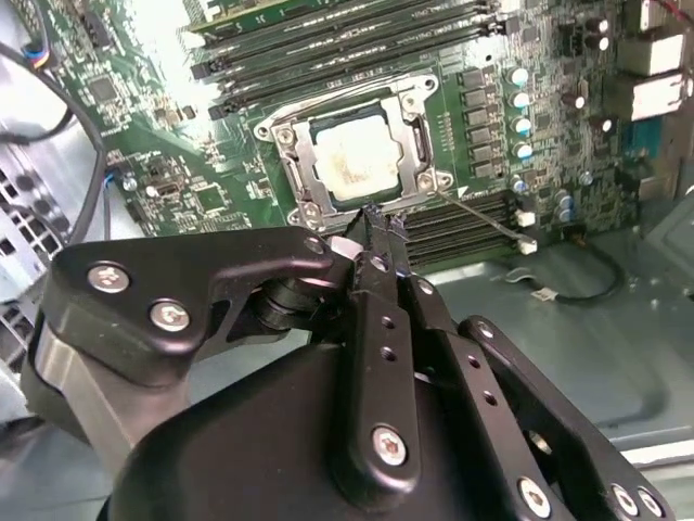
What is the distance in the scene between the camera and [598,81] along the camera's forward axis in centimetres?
22.6

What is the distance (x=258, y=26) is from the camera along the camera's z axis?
20.4 cm

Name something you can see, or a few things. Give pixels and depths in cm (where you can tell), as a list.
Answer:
- thin wire lever (476,212)
- cpu cover (291,164): 24.3 cm

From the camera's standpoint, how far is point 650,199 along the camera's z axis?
0.799 feet

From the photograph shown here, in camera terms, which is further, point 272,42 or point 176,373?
point 272,42

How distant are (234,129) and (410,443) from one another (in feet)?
0.70

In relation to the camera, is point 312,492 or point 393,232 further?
point 393,232

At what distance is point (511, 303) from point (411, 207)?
0.268 feet

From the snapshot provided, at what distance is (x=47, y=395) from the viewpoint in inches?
2.98

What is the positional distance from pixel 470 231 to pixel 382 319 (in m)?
0.19

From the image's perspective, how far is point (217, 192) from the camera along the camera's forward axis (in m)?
0.26

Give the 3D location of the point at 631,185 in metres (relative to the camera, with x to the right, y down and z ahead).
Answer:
(0.162, -0.042, 0.241)

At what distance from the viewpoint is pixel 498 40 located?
0.22 m

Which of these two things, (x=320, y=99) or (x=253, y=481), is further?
(x=320, y=99)

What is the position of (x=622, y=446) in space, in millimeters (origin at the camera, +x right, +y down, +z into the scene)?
(108, 73, 166)

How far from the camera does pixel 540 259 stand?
0.27m

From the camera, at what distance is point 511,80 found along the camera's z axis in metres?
0.22

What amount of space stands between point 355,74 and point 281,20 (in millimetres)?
44
